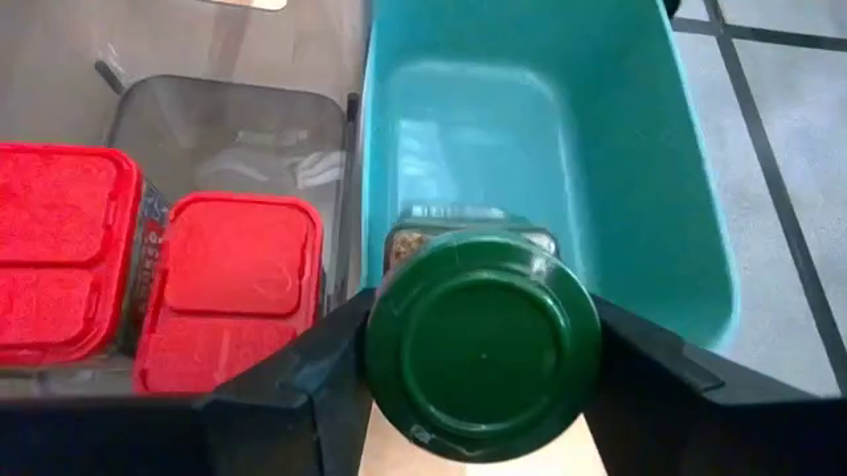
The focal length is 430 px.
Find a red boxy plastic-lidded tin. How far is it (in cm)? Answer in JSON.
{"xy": [236, 284], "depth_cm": 13.2}
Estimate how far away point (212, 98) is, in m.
0.245
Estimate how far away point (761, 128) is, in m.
1.576
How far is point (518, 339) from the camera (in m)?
0.081
